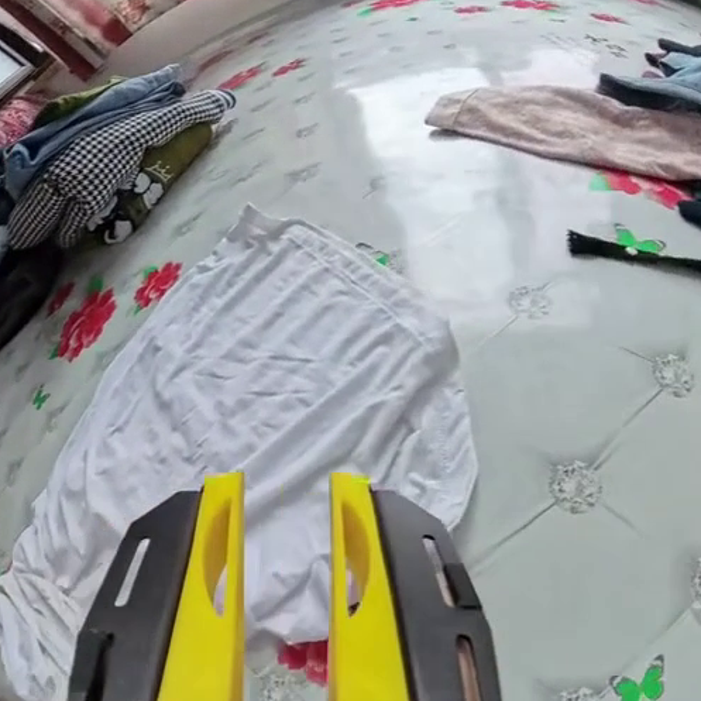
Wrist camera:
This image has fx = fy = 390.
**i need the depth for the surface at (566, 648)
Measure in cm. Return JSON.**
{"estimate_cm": 16.7}

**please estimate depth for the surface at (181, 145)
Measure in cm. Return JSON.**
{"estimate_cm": 63.6}

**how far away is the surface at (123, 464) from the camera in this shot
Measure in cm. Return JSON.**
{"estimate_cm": 33.4}

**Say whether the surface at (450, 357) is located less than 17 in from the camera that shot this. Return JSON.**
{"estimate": true}

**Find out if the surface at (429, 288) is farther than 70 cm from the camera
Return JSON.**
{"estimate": false}

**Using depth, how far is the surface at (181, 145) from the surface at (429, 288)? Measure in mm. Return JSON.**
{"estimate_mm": 554}

